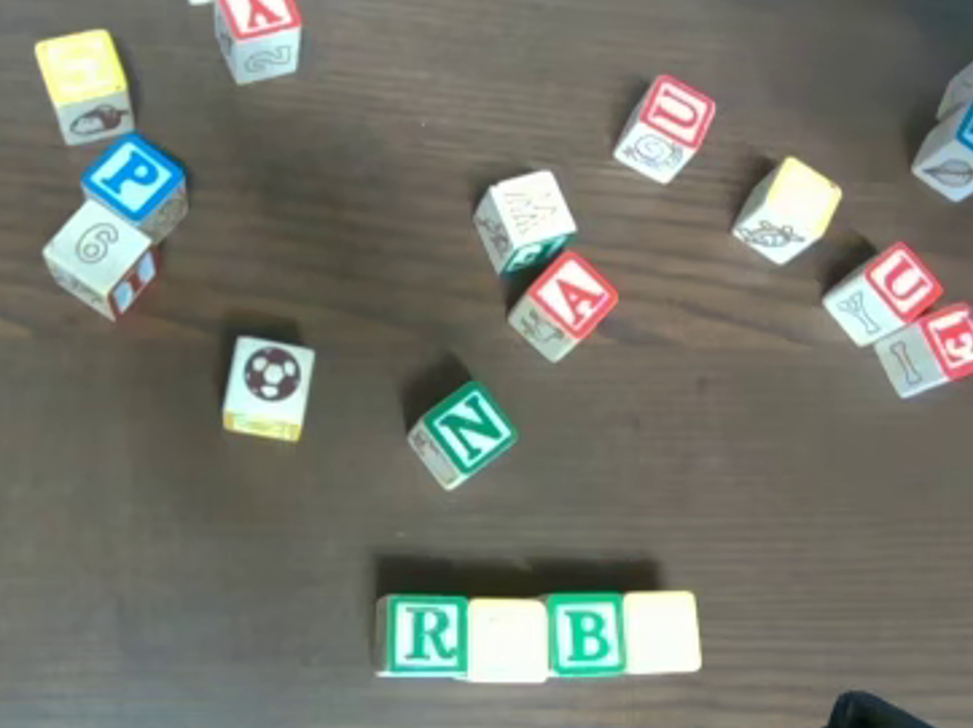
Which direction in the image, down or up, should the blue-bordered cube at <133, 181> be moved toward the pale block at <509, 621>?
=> Down
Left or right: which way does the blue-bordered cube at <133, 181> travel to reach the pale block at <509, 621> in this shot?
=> Right
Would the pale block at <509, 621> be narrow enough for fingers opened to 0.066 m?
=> Yes
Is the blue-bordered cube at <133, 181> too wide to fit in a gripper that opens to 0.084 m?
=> No
